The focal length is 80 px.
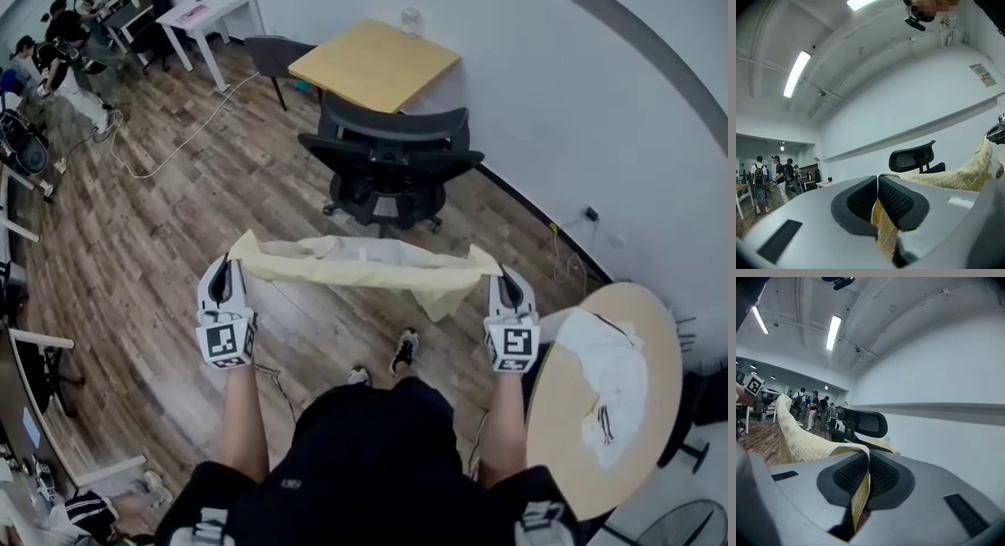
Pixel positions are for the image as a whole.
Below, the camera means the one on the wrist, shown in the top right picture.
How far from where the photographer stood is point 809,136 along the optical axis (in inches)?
107.18

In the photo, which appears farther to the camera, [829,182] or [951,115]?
[829,182]

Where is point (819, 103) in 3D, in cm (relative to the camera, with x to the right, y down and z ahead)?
(-172.6, -104.8, 239.1)

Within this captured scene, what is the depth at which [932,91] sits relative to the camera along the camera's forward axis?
39.42 inches

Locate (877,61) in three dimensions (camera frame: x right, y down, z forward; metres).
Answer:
(0.123, -1.643, 1.421)

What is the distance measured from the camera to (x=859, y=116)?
186.1cm

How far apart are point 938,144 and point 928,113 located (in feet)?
1.68

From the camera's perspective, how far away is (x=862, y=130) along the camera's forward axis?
1746 millimetres

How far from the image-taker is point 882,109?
4.972ft

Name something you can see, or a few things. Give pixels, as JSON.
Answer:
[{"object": "cloth", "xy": [957, 176]}]

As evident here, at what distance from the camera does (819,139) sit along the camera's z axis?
301.2 centimetres

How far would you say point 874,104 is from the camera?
1.64 metres

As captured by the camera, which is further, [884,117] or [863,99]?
[863,99]

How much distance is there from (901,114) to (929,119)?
46.4cm

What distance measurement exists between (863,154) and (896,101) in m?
1.33

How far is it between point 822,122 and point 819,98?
3.437ft

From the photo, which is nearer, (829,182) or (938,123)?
(938,123)

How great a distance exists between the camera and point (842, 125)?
2.19 meters
